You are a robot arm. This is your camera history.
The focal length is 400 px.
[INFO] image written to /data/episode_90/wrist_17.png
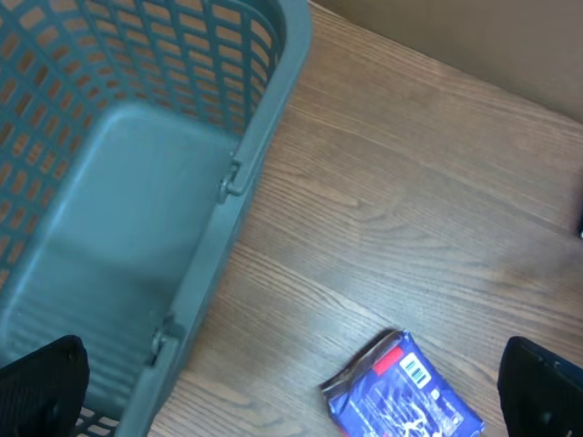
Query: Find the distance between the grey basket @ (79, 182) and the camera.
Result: 0.512 m.
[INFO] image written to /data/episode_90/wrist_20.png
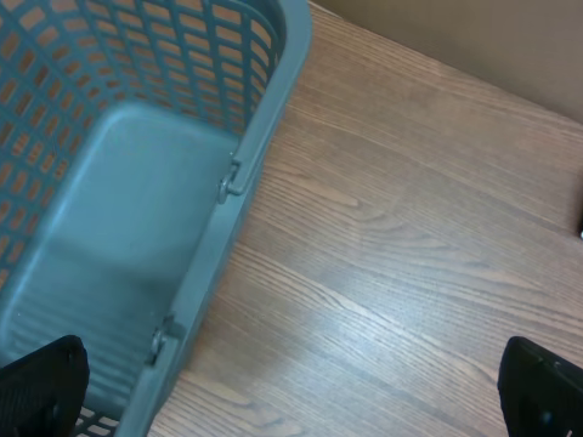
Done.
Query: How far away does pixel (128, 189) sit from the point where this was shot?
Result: 0.512 m.
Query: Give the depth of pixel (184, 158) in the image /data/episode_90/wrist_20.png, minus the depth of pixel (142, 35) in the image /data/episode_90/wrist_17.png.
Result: 0.143 m.
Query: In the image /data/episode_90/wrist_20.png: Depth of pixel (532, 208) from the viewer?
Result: 0.537 m.
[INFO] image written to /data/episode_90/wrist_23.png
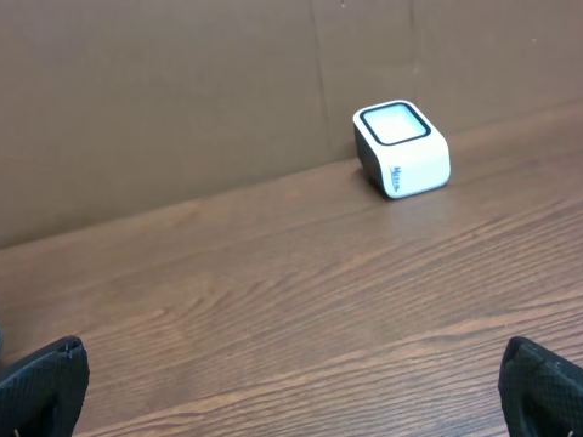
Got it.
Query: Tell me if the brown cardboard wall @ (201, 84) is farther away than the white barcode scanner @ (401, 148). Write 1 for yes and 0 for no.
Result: 1
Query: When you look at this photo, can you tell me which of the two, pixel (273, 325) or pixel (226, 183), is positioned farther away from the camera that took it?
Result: Pixel (226, 183).
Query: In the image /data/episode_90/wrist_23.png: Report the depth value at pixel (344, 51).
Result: 0.575 m.
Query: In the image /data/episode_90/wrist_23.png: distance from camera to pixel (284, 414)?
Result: 0.274 m.
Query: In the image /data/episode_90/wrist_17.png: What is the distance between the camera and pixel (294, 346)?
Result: 0.487 m.
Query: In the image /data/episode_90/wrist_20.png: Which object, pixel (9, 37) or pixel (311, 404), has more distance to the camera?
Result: Pixel (311, 404).
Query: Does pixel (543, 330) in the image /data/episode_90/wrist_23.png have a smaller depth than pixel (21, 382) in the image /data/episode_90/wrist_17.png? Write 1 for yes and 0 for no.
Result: 0
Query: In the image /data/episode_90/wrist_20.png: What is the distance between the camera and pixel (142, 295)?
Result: 0.480 m.
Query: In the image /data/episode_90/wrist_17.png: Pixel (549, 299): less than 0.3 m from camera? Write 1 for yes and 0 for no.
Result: 0
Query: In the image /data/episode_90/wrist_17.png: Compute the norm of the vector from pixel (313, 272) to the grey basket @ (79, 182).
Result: 0.328 m.
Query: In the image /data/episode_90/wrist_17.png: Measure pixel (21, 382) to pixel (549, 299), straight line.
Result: 0.585 m.
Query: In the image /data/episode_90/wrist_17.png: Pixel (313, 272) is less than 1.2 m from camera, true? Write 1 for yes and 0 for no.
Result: 1
